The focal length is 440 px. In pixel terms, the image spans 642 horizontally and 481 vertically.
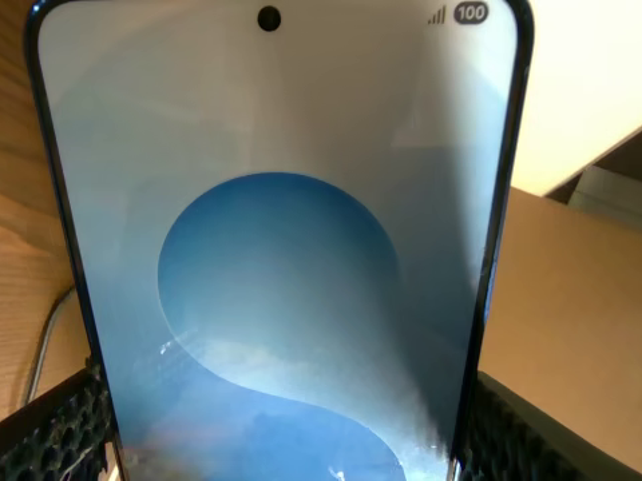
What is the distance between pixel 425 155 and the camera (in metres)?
0.072

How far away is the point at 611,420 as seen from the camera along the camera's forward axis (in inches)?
28.61

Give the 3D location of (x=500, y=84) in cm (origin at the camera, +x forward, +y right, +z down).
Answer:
(6.8, 2.7, -2.4)

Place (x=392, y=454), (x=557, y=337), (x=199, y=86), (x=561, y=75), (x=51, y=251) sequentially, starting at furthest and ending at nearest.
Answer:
(x=557, y=337)
(x=561, y=75)
(x=51, y=251)
(x=392, y=454)
(x=199, y=86)

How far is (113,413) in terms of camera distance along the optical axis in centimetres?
9.2

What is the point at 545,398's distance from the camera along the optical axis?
0.752 m

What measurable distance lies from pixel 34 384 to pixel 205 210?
0.987 ft

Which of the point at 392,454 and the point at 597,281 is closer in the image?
the point at 392,454

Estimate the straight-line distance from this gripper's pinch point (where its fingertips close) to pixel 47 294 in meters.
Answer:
0.244

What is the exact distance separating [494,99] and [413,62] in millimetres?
14

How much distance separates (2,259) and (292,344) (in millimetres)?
222

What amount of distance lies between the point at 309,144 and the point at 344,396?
50mm

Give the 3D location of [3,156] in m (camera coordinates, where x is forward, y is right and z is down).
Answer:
(0.201, -0.157, -0.041)

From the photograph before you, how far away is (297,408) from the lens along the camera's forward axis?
8.9 cm

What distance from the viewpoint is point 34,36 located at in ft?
0.211

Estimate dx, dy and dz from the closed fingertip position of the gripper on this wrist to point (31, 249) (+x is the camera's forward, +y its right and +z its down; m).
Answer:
(0.146, -0.162, -0.029)

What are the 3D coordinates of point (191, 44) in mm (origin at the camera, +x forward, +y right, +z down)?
(66, -20, -30)

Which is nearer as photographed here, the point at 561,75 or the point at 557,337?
the point at 561,75

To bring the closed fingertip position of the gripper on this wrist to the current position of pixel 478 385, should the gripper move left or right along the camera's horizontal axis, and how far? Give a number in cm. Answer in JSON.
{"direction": "right", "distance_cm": 3.9}

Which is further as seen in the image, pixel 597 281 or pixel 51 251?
pixel 597 281

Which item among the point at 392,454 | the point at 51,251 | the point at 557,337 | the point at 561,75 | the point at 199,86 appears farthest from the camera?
the point at 557,337

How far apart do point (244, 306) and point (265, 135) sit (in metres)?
0.032

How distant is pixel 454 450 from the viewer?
0.093 meters

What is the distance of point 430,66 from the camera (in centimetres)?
6.8

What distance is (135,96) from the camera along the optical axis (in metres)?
0.068

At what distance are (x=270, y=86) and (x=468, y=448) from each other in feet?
0.262

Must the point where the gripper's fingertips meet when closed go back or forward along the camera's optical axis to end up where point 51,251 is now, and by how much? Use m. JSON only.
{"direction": "forward", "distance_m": 0.163}
